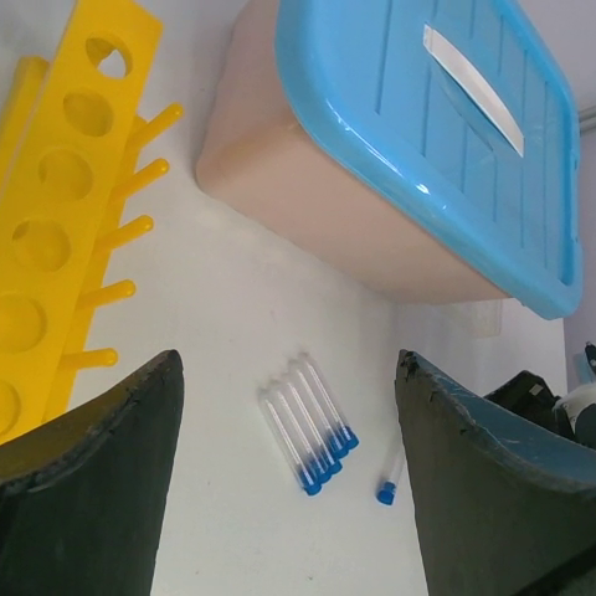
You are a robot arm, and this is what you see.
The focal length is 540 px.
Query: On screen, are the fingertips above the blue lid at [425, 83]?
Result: No.
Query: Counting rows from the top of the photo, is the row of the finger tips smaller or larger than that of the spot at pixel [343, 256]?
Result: The row number is larger for the finger tips.
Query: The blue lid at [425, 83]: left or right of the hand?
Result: Right, I think.
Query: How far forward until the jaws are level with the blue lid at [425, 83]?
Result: 22.0 centimetres.
